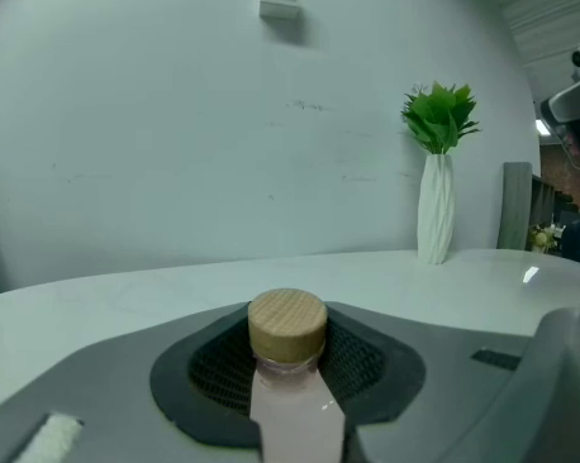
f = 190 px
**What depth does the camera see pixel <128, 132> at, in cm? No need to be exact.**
Somewhere near 27 centimetres.

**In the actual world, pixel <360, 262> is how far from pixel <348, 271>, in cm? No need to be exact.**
It comes to 5 centimetres.

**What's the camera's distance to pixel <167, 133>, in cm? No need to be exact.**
Pixel <167, 133> sits about 29 centimetres away.

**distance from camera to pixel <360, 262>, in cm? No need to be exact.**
Roughly 37 centimetres from the viewpoint.

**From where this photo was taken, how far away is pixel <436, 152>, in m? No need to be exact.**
Somewhere near 0.31 metres.

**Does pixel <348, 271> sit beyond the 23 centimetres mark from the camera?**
yes

